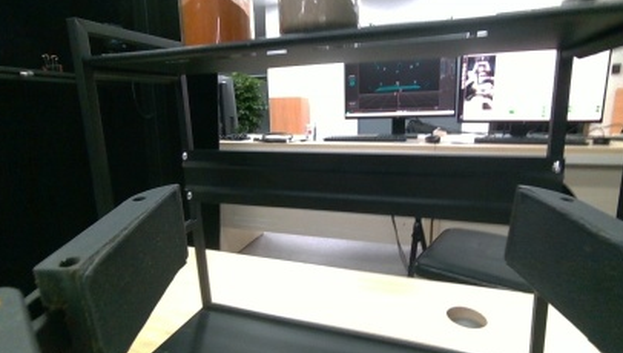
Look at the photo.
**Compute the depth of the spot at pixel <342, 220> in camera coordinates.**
1671 millimeters

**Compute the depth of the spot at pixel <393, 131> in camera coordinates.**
1965 millimeters

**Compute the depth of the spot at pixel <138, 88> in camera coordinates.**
1481 millimeters

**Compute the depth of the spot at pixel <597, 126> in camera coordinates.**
1530 millimeters

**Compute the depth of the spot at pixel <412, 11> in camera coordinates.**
3298 millimeters

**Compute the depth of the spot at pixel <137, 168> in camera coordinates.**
1554 millimeters

